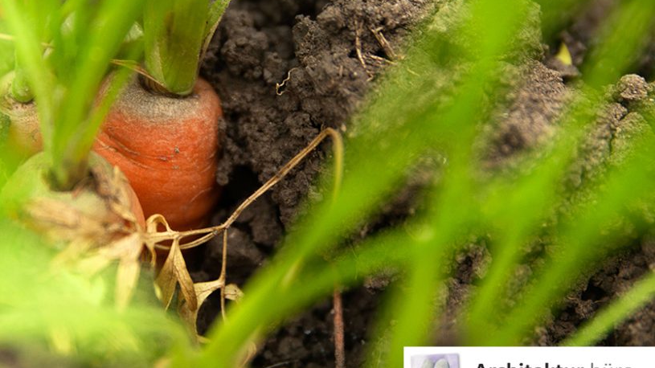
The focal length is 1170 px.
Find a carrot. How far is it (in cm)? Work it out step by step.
Location: (167, 149)
Endpoints: (138, 83), (198, 226)
Apparent size = sqrt((198 - 138)^2 + (226 - 83)^2) = 155 px
Actual size ≈ 4.2 cm
Depth = focal length * actual size / apparent size = 1170 * 4.2 / 155 = 31.7 cm
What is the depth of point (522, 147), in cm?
27.2
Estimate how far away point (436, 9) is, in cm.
29.6
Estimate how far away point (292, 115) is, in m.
0.305
